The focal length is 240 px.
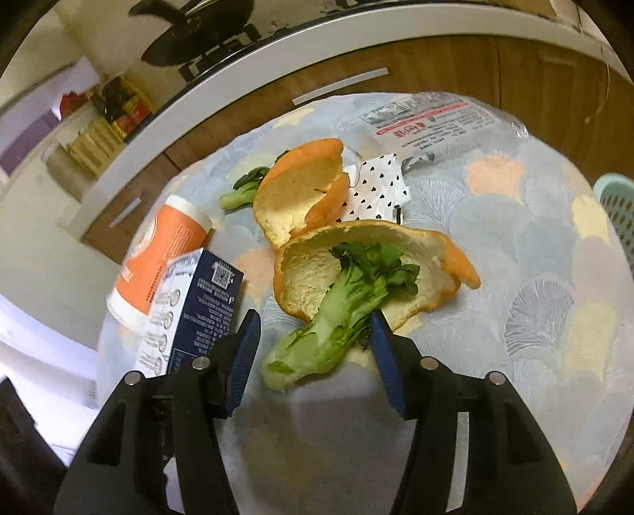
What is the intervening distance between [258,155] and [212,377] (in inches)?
9.62

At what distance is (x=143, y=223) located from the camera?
303 millimetres

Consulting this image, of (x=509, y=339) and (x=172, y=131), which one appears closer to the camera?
(x=509, y=339)

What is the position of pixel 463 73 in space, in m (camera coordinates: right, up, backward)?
(0.236, 0.295, -0.251)

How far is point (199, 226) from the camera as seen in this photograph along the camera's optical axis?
19.2 cm

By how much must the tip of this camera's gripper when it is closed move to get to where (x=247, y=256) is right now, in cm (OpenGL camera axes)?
(-5.5, 3.7, -5.7)

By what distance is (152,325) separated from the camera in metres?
0.129

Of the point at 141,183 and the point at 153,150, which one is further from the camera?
the point at 141,183

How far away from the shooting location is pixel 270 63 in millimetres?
235

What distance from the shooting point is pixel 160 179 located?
14.15 inches

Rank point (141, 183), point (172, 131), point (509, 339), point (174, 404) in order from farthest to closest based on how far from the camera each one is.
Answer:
point (141, 183)
point (172, 131)
point (509, 339)
point (174, 404)

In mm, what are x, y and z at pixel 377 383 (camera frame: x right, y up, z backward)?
(31, -64, -110)

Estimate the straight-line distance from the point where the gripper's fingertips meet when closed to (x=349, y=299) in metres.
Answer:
0.029

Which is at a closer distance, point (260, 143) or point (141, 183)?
point (260, 143)

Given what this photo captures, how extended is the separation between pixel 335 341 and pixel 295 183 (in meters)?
0.100

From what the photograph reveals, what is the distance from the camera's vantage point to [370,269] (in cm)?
11.1

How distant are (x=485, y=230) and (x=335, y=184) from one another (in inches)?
3.97

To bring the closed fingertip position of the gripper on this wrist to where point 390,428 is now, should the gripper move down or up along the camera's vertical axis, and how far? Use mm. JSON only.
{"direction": "down", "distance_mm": 48}

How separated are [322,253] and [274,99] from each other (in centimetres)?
28.4

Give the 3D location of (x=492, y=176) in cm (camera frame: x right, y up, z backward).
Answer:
(12.9, 6.0, -13.7)

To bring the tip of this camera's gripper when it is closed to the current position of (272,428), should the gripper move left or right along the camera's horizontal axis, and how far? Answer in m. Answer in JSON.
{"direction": "left", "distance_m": 0.027}

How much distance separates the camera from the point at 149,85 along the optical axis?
1.874 feet

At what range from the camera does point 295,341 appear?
110mm

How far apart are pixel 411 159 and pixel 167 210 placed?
0.650 ft

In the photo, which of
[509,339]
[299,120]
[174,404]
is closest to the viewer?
[174,404]

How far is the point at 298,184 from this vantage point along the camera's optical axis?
0.153 meters

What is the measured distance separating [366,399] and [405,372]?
0.159 feet
